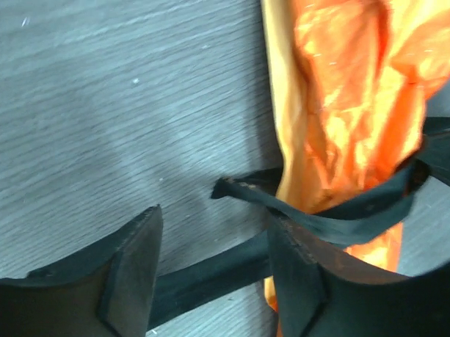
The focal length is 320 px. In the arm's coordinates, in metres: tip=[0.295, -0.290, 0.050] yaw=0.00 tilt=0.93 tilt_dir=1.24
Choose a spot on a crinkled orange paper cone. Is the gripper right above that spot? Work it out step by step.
Crinkled orange paper cone: at (365, 55)
Where the gripper would land: (189, 209)
Offset right in the image ≈ 0.070 m
Offset up in the image ≈ 0.077 m
Image right, in the arm's axes = (cos(yaw), sin(yaw)) = (cos(0.00), sin(0.00)) = (1.000, 0.000)
Image up, in the arm's axes = (-sin(yaw), cos(yaw)) = (0.000, 1.000)
Move = offset right * image right + offset up * image up = 0.070 * (1.000, 0.000) + 0.077 * (0.000, 1.000) = (0.070, 0.077) m
Goal = tip + move = (0.295, -0.290) + (0.070, 0.077) = (0.365, -0.213) m
Length of the move = sqrt(0.070^2 + 0.077^2) = 0.104 m
Lined up (within 0.02 m)? 0.104 >= 0.02, so no
